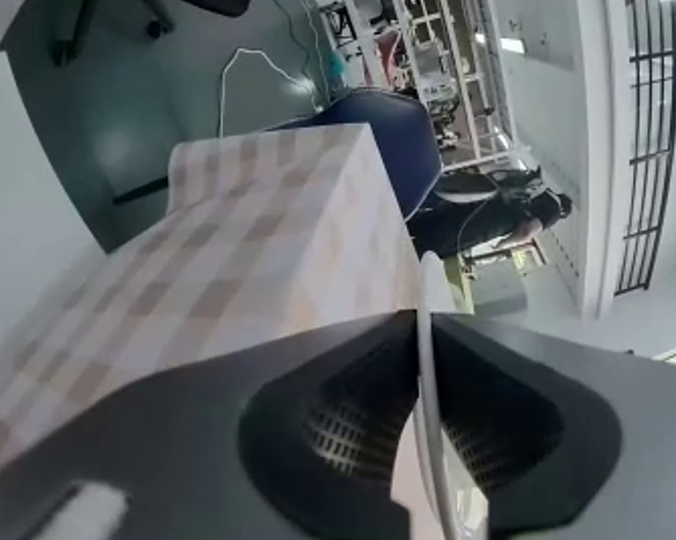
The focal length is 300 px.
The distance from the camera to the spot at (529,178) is 1.7 m.
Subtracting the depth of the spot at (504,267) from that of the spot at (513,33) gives -2.1 m.
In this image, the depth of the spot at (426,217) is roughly 2.0 m.
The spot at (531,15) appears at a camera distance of 2.2 m.
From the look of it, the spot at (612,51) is 1.5 m from the camera.
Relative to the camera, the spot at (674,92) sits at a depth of 1.6 m.
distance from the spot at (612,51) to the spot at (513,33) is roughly 1.7 m
